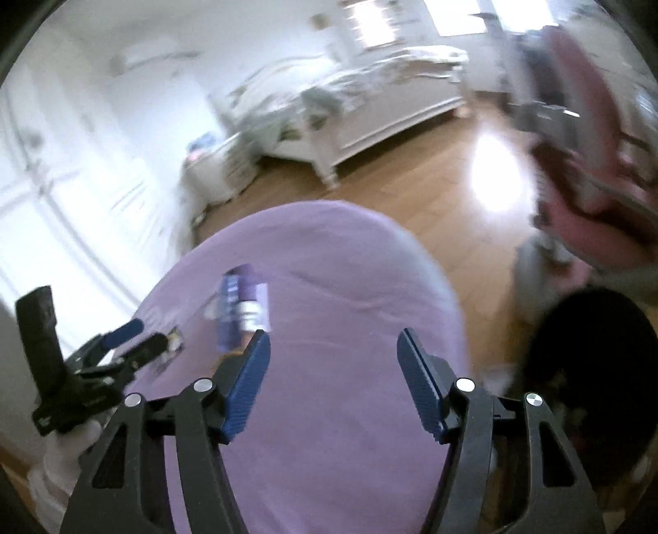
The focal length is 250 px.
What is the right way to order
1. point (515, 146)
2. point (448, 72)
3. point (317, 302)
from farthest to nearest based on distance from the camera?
point (448, 72) > point (515, 146) > point (317, 302)

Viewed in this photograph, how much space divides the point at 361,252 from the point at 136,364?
0.240 metres

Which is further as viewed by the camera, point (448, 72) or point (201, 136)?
point (201, 136)

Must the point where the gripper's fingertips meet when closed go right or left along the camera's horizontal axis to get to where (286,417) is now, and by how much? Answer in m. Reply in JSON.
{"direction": "left", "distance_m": 0.035}

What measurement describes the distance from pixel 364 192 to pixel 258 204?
1.031 m

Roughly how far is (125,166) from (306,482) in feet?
6.646

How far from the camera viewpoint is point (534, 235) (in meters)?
0.646

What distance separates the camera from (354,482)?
0.120 metres

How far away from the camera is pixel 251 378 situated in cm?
8.8

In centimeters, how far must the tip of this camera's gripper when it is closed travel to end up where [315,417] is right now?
7.7

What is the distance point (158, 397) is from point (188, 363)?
68 mm

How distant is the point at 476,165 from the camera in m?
1.311

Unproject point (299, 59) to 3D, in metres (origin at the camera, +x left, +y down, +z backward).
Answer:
(0.461, -3.108, -2.679)

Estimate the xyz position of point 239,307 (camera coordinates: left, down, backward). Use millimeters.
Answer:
(103, 37, -273)

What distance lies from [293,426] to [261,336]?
0.345 feet

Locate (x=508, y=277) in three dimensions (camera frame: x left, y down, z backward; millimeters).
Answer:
(-652, 12, -771)

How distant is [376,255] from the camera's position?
25.3 centimetres

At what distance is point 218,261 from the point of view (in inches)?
15.53

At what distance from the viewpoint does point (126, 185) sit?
44.82 inches

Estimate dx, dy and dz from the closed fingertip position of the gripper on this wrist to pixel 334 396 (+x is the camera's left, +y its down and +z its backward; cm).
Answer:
(-0.2, 5.3, -4.2)

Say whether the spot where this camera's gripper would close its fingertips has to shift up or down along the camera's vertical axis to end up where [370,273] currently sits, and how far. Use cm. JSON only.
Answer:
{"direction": "up", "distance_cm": 3.7}

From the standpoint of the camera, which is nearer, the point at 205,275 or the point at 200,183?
the point at 205,275

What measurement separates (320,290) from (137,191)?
5.768 feet

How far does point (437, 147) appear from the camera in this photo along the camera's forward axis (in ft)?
5.354

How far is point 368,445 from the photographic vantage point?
136 millimetres

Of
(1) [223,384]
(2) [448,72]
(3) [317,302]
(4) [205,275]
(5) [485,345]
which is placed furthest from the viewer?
(2) [448,72]
